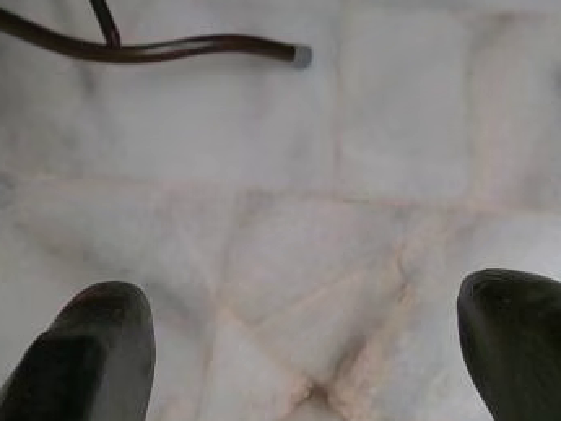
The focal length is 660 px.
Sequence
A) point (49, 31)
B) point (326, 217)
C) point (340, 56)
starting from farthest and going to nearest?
point (340, 56)
point (326, 217)
point (49, 31)

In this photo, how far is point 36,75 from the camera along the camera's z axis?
894 millimetres

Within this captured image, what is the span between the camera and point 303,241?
0.740m

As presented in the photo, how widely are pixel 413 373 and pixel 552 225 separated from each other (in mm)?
215

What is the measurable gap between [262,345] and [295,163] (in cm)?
21.9

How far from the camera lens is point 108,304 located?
0.083 meters

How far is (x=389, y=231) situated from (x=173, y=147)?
28.9 cm

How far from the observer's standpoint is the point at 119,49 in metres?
0.715

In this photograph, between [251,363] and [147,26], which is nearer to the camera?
[251,363]

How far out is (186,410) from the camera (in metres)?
0.689

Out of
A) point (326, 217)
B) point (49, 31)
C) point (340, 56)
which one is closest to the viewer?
point (49, 31)

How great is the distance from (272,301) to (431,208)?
202 mm

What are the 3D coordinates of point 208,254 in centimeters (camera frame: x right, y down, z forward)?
(-8.4, 5.2, 75.4)

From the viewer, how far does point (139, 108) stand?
0.849 meters

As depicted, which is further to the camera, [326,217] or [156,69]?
[156,69]

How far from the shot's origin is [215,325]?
719 millimetres

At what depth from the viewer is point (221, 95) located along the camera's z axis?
0.835 meters

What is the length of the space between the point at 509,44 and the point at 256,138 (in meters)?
0.319

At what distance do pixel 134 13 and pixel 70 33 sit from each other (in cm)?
9.5

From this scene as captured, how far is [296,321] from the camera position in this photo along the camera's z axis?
70.5 cm

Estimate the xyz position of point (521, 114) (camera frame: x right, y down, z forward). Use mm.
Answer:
(269, -107, 760)

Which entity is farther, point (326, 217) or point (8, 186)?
point (8, 186)

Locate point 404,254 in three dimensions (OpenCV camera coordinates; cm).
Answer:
(13.2, 4.8, 71.5)
